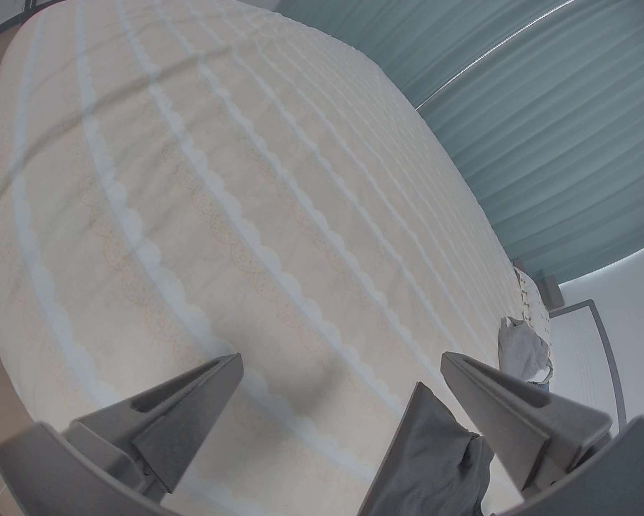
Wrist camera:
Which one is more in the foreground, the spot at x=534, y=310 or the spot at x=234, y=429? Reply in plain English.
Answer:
Should be the spot at x=234, y=429.
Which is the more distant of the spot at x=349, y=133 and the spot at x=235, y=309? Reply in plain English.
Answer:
The spot at x=349, y=133 is more distant.
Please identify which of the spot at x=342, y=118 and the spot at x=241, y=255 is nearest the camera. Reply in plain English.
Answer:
Going with the spot at x=241, y=255.
